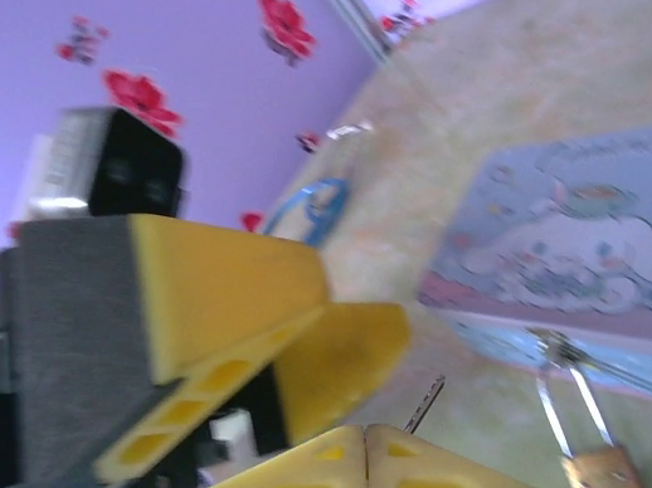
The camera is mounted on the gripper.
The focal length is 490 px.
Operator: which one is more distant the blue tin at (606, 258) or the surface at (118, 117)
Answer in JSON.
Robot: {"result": "blue tin at (606, 258)"}
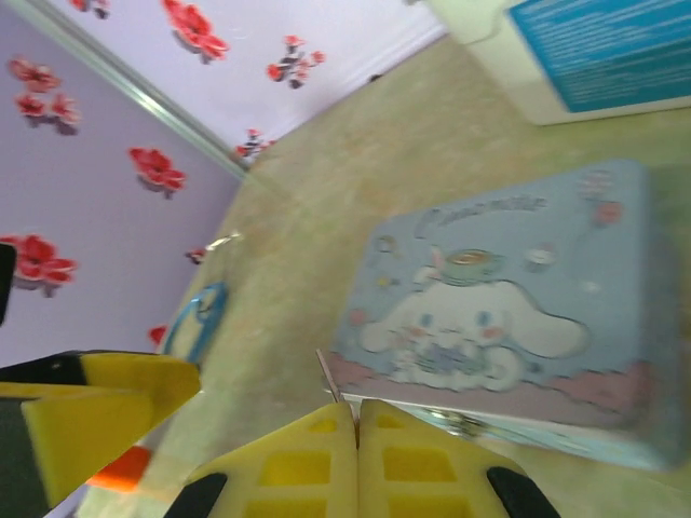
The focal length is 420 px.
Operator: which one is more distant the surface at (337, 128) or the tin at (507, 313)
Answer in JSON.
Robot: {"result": "surface at (337, 128)"}
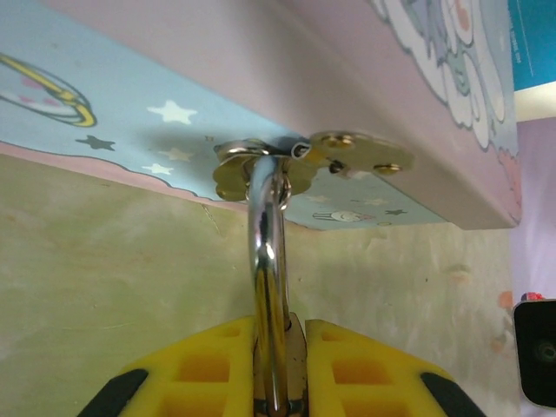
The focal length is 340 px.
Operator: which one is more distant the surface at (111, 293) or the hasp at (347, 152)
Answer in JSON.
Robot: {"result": "surface at (111, 293)"}
